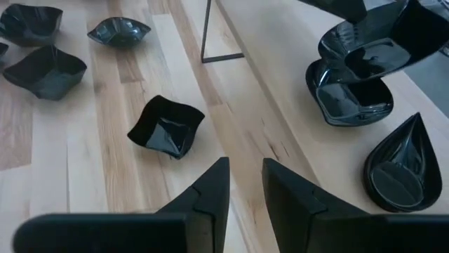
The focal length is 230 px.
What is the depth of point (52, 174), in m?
0.305
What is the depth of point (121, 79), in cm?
40.3
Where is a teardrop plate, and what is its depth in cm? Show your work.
Location: (403, 169)
Endpoints: (363, 182), (434, 155)
Size in the image = sqrt((434 - 363)^2 + (182 - 155)^2) = 76 px
True size ≈ 6.4 cm
Depth = focal length * true size / size in the image = 230 * 6.4 / 76 = 19.4 cm
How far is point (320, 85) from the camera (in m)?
0.227
